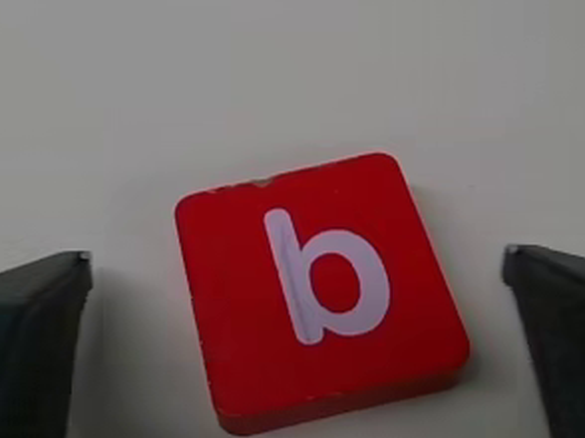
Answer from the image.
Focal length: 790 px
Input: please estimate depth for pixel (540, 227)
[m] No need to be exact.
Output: About 0.12 meters.
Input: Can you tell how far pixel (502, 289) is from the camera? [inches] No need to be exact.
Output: About 4 inches.
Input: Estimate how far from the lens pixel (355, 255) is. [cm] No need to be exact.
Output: About 10 centimeters.
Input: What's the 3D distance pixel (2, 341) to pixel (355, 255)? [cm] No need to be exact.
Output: About 5 centimeters.
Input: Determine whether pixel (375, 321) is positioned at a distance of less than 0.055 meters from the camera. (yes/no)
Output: No.
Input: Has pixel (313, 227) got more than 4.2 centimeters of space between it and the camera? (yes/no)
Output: Yes.
